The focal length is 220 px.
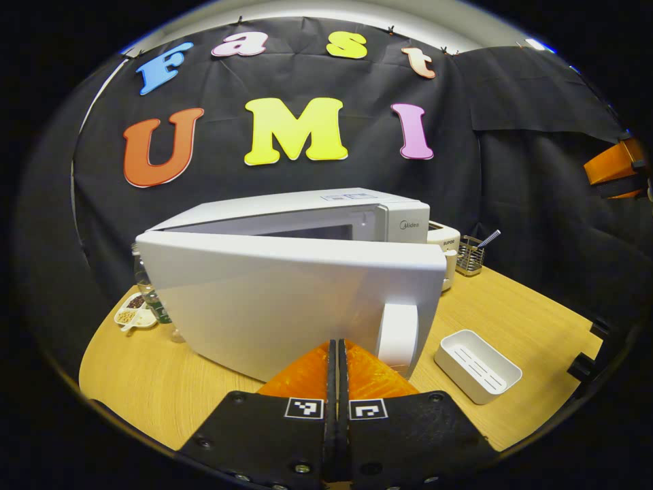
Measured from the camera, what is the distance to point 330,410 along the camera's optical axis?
0.205 ft

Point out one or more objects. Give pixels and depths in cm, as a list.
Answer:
- white microwave [387, 218]: 27.5 cm
- handle [397, 337]: 10.8 cm

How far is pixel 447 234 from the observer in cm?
41.1

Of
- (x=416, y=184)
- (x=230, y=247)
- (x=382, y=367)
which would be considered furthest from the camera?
(x=416, y=184)

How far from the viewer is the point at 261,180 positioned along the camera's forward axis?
64.6 centimetres

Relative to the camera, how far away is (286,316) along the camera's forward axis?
15.2cm

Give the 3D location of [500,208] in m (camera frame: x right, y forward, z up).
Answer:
(0.808, 0.764, 0.202)

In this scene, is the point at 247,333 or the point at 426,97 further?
the point at 426,97

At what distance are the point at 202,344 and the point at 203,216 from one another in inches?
7.63

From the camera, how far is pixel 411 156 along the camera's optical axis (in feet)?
2.444

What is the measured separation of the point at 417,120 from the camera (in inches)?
27.86

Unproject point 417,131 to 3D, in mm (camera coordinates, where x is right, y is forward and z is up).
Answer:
(358, 721, 531)

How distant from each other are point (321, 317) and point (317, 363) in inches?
1.61

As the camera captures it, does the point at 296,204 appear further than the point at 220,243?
Yes

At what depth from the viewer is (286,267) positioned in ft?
0.435

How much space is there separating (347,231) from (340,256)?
17.9cm

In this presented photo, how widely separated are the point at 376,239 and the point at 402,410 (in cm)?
26.2

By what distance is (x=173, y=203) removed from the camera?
0.554 metres
